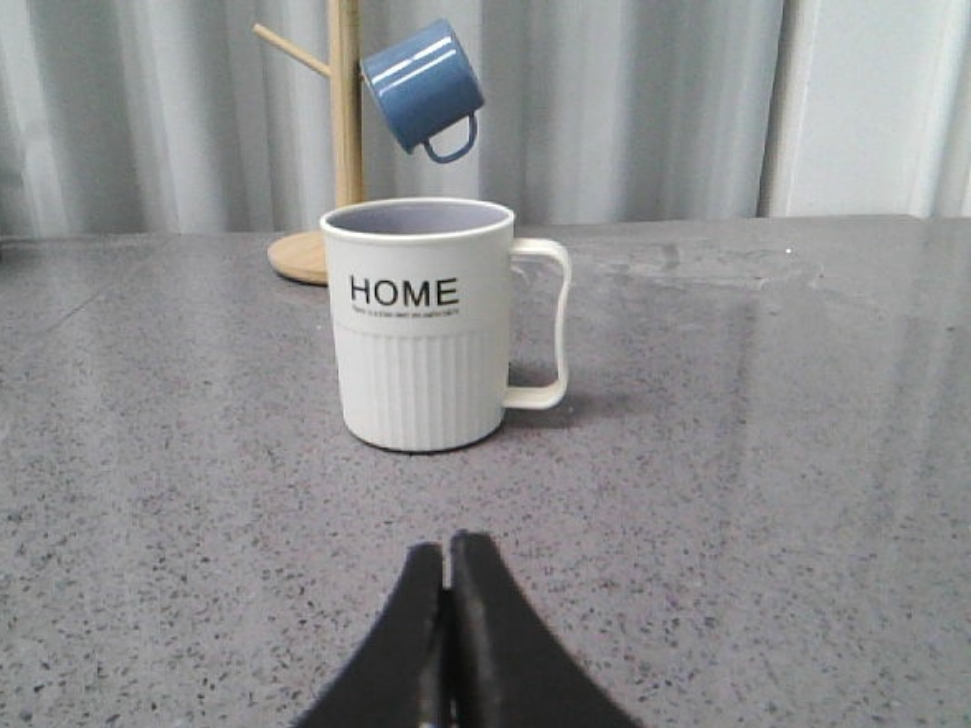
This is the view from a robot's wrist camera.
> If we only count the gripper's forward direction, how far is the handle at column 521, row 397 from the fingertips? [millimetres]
249 mm
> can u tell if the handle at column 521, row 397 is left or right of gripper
right
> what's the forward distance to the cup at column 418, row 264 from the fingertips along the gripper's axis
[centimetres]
21.4 cm
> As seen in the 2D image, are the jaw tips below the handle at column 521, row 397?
yes
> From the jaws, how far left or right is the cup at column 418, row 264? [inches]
left by 0.5 in
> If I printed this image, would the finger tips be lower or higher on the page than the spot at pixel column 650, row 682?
higher
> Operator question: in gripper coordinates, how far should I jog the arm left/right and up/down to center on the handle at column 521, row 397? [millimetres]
right by 33 mm, down by 69 mm
